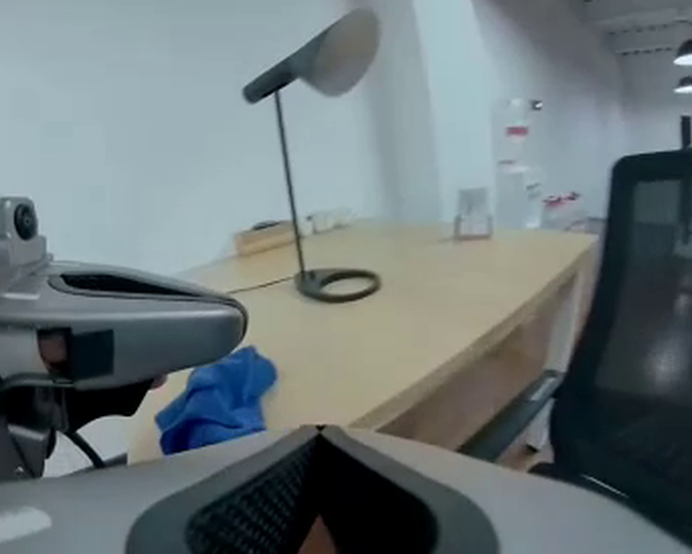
Query: Checking: how far is the spot at pixel <353, 290> from my camera right now (centimetres)? Just the number.
Result: 63
Query: The spot at pixel <223, 433> and the spot at pixel <353, 290>: distance (centimetres)? Just the number.
Result: 43
Query: What depth does the camera see the spot at pixel <470, 219> at (centimetres)? Just the number.
Result: 83
Query: Is the spot at pixel <397, 344> less than 63 cm from the camera? True or false?
Result: true
Query: At what distance from the camera does the spot at pixel <170, 243> appear (centimetres)? Just the number.
Result: 104
Query: what is distance of the spot at pixel <223, 433> to the camera
Report lengths in centimetres. Just the number.
Result: 24
